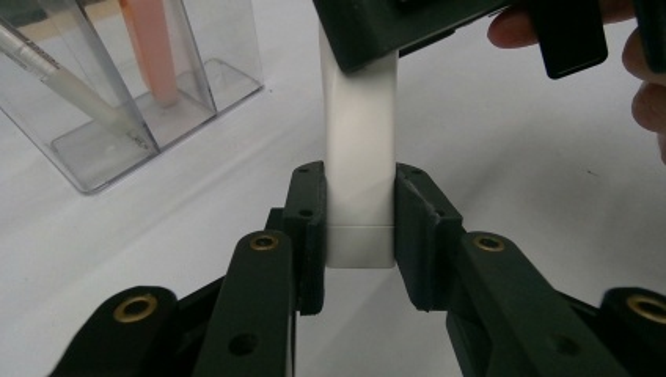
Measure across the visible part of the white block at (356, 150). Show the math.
Real size ≈ 1.8 cm
Edges: (327, 150), (393, 150)
Size in the image = 393 - 327 = 66 px
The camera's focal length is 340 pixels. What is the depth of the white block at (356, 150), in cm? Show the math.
Distance = focal length · real size / size in the image = 340 · 1.8 / 66 = 9.3 cm
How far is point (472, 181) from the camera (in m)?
0.181
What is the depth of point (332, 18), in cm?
7.4
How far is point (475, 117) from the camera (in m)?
0.215
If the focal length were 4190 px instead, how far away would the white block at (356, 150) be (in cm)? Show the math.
Distance = focal length · real size / size in the image = 4190 · 1.8 / 66 = 114.3 cm
